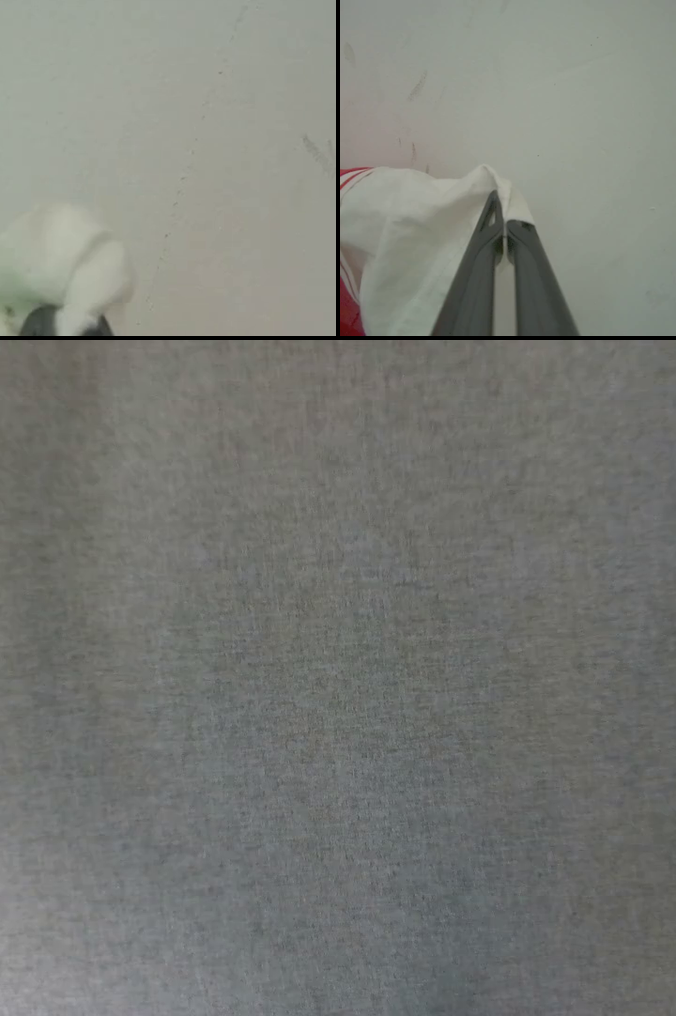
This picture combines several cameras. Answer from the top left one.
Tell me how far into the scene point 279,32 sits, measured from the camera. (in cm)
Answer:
22.3 cm
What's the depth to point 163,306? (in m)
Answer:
0.220 m
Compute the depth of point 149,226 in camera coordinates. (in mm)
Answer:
213 mm
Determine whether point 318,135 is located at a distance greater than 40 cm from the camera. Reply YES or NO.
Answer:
NO
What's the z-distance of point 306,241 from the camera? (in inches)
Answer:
9.4 in
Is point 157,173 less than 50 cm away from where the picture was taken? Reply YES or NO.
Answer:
YES
